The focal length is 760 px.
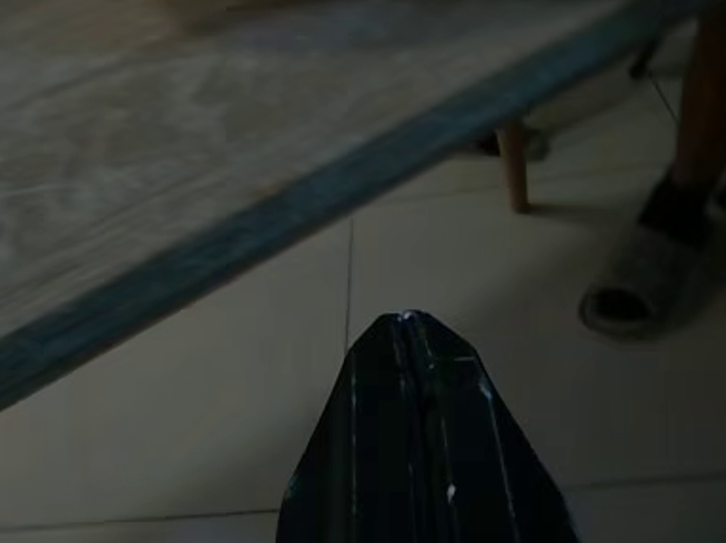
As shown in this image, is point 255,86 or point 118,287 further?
point 255,86

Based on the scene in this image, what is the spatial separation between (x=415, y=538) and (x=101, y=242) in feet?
0.284

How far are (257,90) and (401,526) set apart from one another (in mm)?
114

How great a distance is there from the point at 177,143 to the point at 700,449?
0.856m

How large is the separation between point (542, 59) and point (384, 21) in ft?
0.135

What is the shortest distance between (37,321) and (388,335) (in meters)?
0.060

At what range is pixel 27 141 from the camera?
16.7 cm

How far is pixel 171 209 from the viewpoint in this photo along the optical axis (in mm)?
135

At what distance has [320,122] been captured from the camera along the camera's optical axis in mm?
147

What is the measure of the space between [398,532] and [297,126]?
3.77 inches

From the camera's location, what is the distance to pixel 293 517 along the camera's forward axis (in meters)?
0.077

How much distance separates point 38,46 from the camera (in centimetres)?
20.6

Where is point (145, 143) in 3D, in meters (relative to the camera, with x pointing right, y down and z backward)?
(-0.045, -0.027, -0.156)

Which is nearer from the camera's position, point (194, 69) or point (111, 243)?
point (111, 243)

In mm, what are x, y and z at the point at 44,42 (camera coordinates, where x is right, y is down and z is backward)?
(-90, -65, -208)

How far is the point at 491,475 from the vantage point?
0.074m

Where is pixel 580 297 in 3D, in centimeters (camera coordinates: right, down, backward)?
(30.4, 3.5, -105.7)

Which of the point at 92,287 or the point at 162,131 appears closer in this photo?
the point at 92,287

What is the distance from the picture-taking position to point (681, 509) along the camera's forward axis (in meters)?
0.826

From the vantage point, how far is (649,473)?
2.798 feet

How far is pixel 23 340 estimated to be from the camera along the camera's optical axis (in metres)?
0.120
